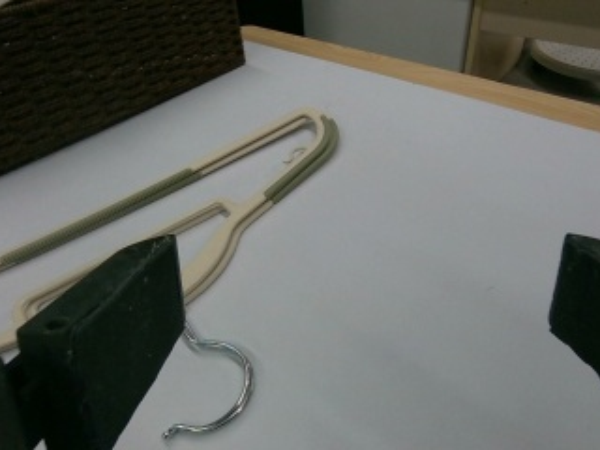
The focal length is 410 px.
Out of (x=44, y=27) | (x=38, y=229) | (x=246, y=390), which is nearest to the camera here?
(x=246, y=390)

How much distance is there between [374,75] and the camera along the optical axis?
473mm

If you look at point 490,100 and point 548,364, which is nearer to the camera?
point 548,364

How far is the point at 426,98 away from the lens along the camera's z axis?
420mm

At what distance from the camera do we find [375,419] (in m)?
0.195

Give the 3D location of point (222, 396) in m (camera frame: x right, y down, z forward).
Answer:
(-0.040, 0.089, 0.213)

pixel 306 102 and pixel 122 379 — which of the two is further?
pixel 306 102

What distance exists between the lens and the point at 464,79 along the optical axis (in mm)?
479

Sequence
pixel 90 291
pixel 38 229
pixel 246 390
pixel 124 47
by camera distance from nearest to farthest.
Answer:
pixel 90 291 → pixel 246 390 → pixel 38 229 → pixel 124 47

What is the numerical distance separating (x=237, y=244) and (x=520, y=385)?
19.5cm

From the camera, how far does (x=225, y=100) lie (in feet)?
1.525

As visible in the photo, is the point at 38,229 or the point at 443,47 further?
the point at 443,47

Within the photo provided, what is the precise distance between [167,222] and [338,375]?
17.7 centimetres

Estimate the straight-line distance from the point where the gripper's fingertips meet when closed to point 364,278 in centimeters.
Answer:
15.1

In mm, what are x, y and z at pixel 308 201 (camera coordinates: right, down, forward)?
(7, -18, 319)

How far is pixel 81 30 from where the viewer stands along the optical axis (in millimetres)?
390

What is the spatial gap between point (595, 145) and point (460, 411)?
272mm

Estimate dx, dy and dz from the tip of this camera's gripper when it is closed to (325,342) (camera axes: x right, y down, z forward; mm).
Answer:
(-2, 59, 117)

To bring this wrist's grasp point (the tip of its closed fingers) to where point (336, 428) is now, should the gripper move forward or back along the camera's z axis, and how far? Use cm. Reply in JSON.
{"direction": "forward", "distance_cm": 8.2}

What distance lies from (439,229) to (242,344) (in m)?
0.153

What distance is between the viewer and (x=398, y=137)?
1.216ft

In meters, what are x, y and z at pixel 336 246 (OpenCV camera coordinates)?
(0.026, 0.015, 0.281)

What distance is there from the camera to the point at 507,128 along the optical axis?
1.187 feet

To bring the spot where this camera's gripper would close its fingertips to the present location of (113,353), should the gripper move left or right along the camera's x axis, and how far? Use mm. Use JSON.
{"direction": "left", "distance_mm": 47}

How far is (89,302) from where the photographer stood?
6.6cm

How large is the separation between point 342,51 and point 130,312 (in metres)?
0.580

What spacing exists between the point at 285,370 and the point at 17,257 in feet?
0.716
